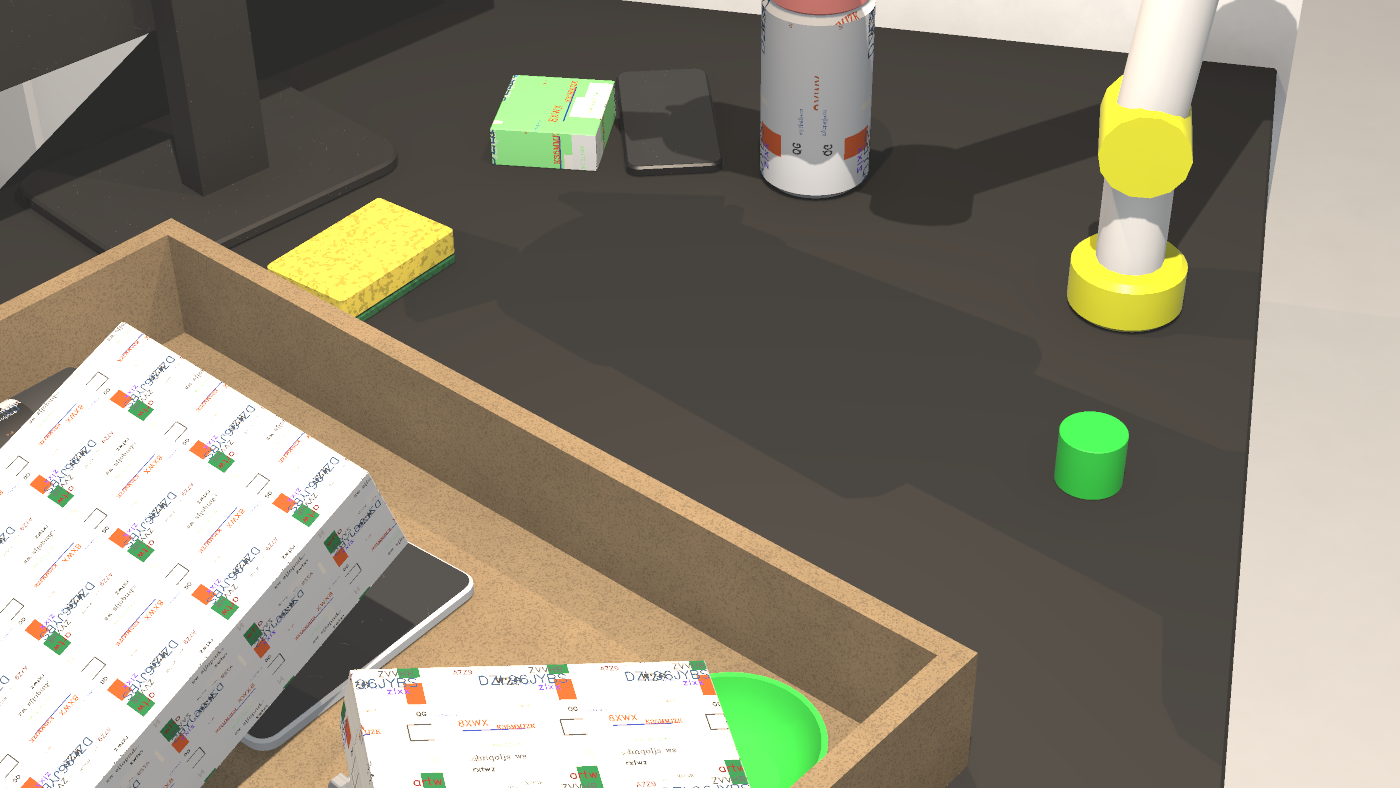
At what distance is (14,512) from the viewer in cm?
105.7

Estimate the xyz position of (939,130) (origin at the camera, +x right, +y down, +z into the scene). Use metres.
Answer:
(0.172, -0.189, 1.589)

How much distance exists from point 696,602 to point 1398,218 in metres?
1.79

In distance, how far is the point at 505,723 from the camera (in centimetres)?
98.0

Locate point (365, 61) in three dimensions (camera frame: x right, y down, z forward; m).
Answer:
(-0.254, -0.252, 1.680)

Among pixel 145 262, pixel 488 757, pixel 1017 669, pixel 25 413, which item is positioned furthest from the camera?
pixel 145 262

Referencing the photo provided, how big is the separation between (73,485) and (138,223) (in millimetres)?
451

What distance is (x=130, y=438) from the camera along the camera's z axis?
42.10 inches

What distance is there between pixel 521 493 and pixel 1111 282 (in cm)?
40.2

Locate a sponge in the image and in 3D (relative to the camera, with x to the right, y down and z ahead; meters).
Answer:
[369,258], at (-0.210, -0.086, 1.409)

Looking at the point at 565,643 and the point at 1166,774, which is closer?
the point at 1166,774

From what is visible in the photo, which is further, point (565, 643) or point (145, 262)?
point (145, 262)

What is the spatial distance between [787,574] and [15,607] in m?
0.37

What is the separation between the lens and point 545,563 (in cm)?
120.5

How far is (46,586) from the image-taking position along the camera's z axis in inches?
40.60

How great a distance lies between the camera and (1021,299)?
1414 mm

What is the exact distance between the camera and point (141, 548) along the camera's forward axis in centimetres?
103.4

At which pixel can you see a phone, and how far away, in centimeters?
(668, 122), 158.4 centimeters

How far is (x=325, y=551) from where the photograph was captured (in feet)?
3.40
